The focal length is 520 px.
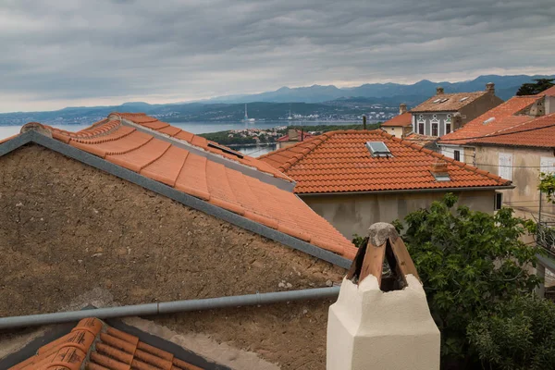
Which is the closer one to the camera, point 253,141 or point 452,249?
point 452,249

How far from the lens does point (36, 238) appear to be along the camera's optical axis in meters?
5.51

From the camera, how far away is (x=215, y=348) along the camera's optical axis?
5.83 metres

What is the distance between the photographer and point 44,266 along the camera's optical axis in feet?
18.1

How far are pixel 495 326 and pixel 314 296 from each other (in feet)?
17.8

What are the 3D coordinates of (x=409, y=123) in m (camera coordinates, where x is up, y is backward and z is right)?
(9.49, -79.69, 20.33)

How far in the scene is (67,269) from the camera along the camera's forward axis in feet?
18.3

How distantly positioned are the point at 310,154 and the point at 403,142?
363cm

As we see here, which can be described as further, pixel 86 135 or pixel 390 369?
pixel 86 135

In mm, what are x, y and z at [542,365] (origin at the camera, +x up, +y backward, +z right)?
(-3257, -9305, 4772)

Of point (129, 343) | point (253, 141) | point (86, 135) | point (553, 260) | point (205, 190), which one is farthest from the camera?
point (253, 141)

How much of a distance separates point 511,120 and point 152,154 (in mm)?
33467

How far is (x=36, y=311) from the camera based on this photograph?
5496 millimetres

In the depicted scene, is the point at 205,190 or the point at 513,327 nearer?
the point at 205,190

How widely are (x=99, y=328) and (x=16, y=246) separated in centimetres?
125

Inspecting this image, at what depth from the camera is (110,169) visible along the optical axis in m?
5.63

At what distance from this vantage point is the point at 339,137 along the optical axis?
59.8ft

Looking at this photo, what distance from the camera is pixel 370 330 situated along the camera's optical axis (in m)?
3.06

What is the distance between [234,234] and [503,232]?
7.85m

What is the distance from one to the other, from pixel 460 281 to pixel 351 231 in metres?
5.09

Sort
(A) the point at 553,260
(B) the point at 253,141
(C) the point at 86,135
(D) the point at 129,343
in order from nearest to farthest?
(D) the point at 129,343 < (C) the point at 86,135 < (A) the point at 553,260 < (B) the point at 253,141

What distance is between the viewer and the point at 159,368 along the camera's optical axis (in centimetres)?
534

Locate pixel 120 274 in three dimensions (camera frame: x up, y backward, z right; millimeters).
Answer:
(-979, -5664, -1719)
